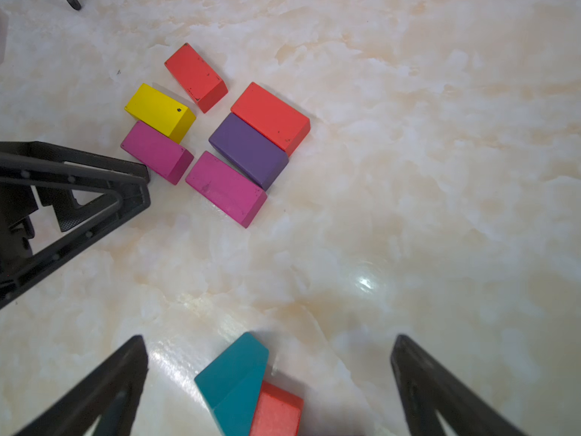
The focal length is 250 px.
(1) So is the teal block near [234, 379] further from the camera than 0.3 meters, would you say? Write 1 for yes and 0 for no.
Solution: 0
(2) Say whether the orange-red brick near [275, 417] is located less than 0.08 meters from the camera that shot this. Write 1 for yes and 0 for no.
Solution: 0
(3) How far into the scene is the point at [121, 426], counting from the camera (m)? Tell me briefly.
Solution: Somewhere near 0.077 meters.
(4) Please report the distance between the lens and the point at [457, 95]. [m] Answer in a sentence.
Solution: It's about 0.194 meters away.
